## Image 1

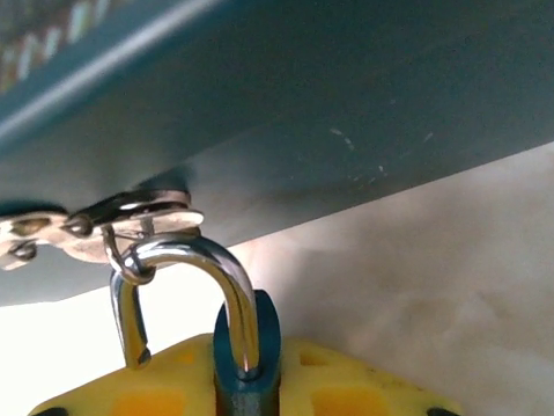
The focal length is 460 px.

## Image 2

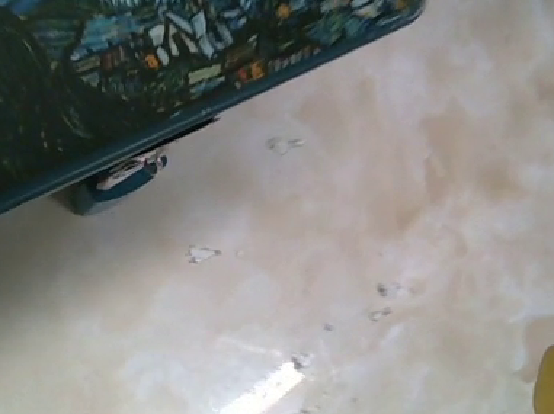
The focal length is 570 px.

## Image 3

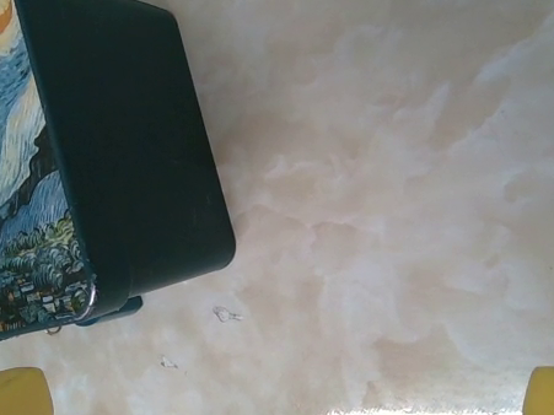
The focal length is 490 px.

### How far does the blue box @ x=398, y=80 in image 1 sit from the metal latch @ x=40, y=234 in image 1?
4.8 cm

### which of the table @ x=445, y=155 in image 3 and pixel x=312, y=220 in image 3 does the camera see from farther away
pixel x=312, y=220 in image 3

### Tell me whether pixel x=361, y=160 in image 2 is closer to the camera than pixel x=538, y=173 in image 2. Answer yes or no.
yes

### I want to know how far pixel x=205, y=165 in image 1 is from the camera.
5.9 cm

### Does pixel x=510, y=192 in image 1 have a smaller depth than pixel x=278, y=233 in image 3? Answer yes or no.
yes

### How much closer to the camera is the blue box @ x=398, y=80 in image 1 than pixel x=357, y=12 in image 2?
9.0 cm

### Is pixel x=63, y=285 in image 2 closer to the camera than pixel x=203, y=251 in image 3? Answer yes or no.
yes

